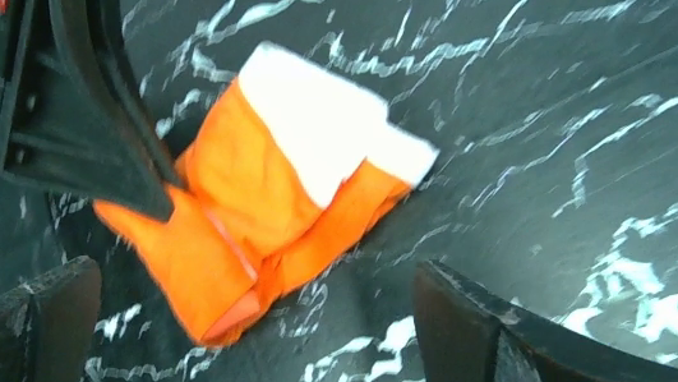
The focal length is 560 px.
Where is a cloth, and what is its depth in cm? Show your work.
Pixel: (298, 166)
Edge pixels: (159, 285), (366, 90)
Size in the image = √((366 − 159)² + (285 − 90)²) = 284 px
True size ≈ 13.7 cm
Distance from the camera = focal length × true size ÷ size in the image = 560 × 13.7 ÷ 284 = 27.0 cm
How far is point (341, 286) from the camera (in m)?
0.265
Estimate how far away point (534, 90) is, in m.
0.249
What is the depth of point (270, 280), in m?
0.257
